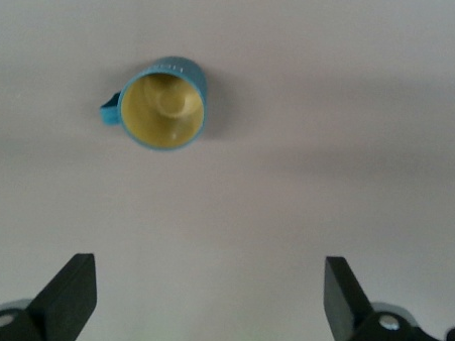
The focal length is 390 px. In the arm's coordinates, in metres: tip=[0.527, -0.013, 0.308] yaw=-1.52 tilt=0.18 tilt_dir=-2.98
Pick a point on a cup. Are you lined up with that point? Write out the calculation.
Cup: pixel (159, 106)
Spot straight below the gripper: (221, 94)
Gap right in the picture ~ -0.074 m
Gap up in the picture ~ -0.012 m
Picture right, in the arm's axes = (cos(yaw), sin(yaw)) = (cos(-1.52), sin(-1.52)) = (0.051, -0.999)
Picture up, in the arm's axes = (-sin(yaw), cos(yaw)) = (0.999, 0.051)
Move = gap right * picture right + gap up * picture up = -0.074 * (0.051, -0.999) + (-0.012) * (0.999, 0.051) = (-0.016, 0.073) m
New position = tip + move = (0.527, -0.013) + (-0.016, 0.073) = (0.511, 0.060) m
Distance to move = sqrt((-0.016)**2 + 0.073**2) = 0.075 m
Lined up (within 0.02 m)? 0.075 >= 0.02, so no
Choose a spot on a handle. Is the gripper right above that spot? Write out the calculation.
Handle: pixel (110, 116)
Spot straight below the gripper: (221, 94)
Gap right in the picture ~ -0.109 m
Gap up in the picture ~ 0.000 m
Picture right, in the arm's axes = (cos(yaw), sin(yaw)) = (cos(-1.52), sin(-1.52)) = (0.051, -0.999)
Picture up, in the arm's axes = (-sin(yaw), cos(yaw)) = (0.999, 0.051)
Move = gap right * picture right + gap up * picture up = -0.109 * (0.051, -0.999) + 0.000 * (0.999, 0.051) = (-0.006, 0.109) m
New position = tip + move = (0.527, -0.013) + (-0.006, 0.109) = (0.521, 0.096) m
Distance to move = sqrt((-0.006)**2 + 0.109**2) = 0.109 m
Lined up (within 0.02 m)? 0.109 >= 0.02, so no
